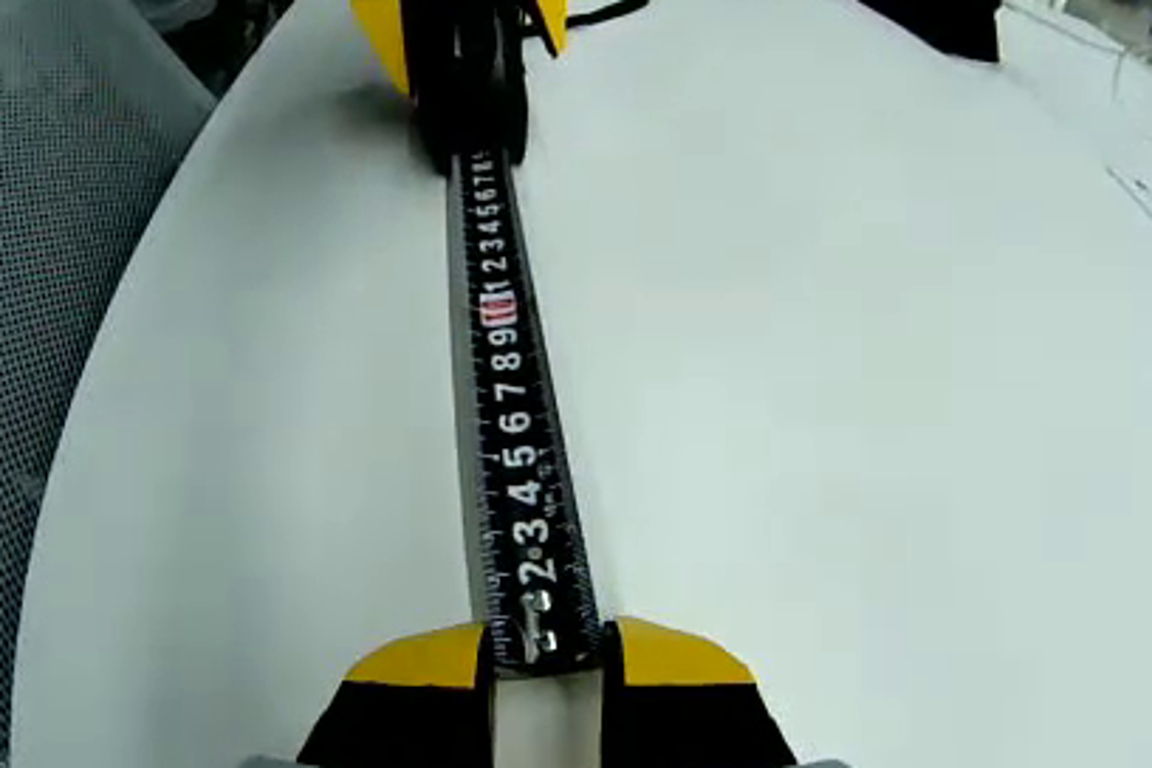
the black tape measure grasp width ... 2.4 centimetres.
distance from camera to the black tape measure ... 11.7 centimetres.
